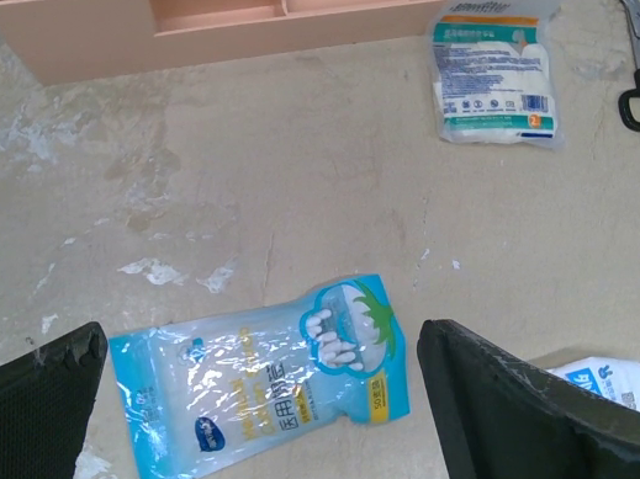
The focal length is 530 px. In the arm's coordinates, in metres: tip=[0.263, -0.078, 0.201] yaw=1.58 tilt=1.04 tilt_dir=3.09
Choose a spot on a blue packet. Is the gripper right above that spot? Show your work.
Blue packet: at (258, 393)
Where the gripper would land: (257, 343)
Gap right in the image ≈ 0.001 m
Gap up in the image ≈ -0.029 m
Image right, in the arm's axes = (cos(yaw), sin(yaw)) = (cos(1.58), sin(1.58)) = (-0.009, 1.000)
Image up, in the arm's axes = (-sin(yaw), cos(yaw)) = (-1.000, -0.009)
Move = gap right × image right + gap up × image up = 0.001 × (-0.009, 1.000) + (-0.029) × (-1.000, -0.009) = (0.029, 0.001) m
New position = tip + move = (0.263, -0.078) + (0.029, 0.001) = (0.292, -0.077) m
Distance to move = √(0.029² + 0.001²) = 0.029 m
Lined up (within 0.02 m)? 0.029 ≥ 0.02, so no
